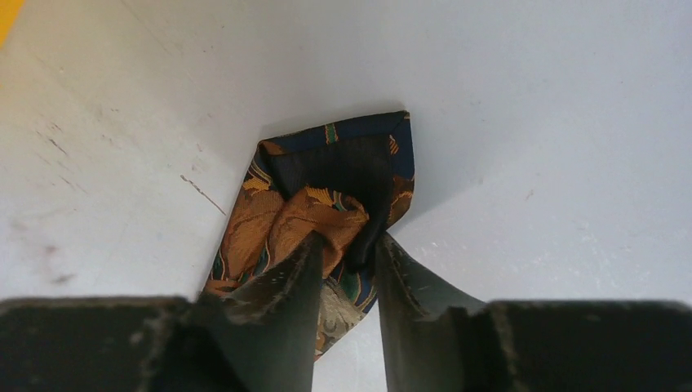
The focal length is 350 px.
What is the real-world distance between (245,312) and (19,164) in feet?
0.558

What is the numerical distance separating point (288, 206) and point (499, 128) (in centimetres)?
8.3

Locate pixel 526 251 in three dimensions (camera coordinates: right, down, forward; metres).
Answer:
(0.073, 0.022, 0.143)

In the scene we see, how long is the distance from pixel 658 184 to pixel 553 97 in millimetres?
51

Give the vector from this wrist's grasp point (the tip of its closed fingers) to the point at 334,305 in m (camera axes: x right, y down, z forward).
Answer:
(-0.006, 0.029, 0.003)

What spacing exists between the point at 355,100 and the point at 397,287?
0.220 ft

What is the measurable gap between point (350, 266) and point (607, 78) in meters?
0.108

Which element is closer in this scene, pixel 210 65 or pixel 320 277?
pixel 320 277

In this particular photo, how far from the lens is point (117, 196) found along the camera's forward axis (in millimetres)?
165

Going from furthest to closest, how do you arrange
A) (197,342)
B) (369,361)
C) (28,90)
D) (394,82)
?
(369,361) > (28,90) > (394,82) > (197,342)

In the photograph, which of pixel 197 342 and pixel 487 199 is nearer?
pixel 197 342

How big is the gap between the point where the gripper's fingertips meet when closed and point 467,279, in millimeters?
57

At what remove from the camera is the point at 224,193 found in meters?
0.153

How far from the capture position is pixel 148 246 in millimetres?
178

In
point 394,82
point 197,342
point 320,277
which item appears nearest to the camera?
point 197,342

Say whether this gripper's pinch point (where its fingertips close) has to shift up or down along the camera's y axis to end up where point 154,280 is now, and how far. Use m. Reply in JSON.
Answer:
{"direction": "down", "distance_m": 0.028}

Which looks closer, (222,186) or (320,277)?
(320,277)

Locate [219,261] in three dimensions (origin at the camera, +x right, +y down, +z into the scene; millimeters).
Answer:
(-63, 31, 169)

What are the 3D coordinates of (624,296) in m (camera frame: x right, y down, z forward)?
(0.116, 0.042, 0.146)

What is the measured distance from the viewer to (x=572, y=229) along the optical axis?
0.135m

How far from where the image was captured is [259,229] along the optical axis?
15.2 centimetres

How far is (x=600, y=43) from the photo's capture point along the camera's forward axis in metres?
0.104

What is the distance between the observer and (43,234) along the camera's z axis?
0.614 ft

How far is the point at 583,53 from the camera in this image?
4.15 inches

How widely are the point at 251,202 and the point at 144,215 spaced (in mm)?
60

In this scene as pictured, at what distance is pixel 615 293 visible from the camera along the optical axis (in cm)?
14.7

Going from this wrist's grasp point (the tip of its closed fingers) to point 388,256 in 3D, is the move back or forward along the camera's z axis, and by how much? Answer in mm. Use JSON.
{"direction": "back", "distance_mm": 38}
